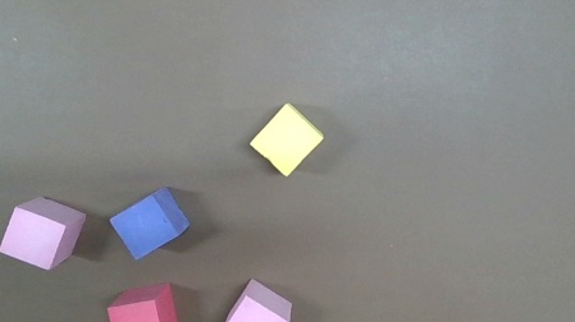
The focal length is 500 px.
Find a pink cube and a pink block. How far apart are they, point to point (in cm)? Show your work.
Pink cube: pixel (258, 320), depth: about 59.1 cm
Pink block: pixel (44, 228), depth: about 57.7 cm
Gap across the image: about 27.3 cm
Depth gap = 59.1 - 57.7 = 1.4 cm
Straight-line distance = sqrt(gap across the image^2 + depth gap^2) = sqrt(27.3^2 + 1.4^2) = 27.3 cm
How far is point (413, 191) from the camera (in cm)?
63.0
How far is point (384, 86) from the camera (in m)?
0.61
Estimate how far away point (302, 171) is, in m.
0.63
